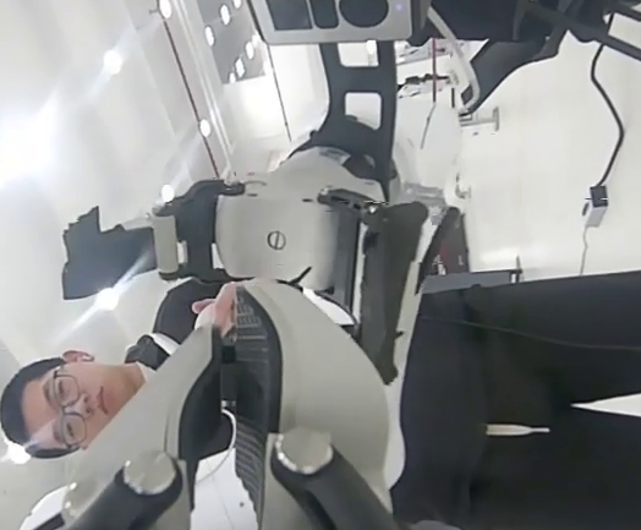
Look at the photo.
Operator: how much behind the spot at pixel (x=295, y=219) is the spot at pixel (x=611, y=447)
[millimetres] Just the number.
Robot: 467
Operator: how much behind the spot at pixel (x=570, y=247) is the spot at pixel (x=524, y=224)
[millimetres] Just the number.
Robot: 938
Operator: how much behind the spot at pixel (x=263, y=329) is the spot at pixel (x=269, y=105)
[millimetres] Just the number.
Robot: 6753
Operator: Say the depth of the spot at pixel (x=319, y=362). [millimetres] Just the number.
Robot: 100
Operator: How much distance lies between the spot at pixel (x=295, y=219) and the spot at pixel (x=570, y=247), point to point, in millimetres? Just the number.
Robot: 3589
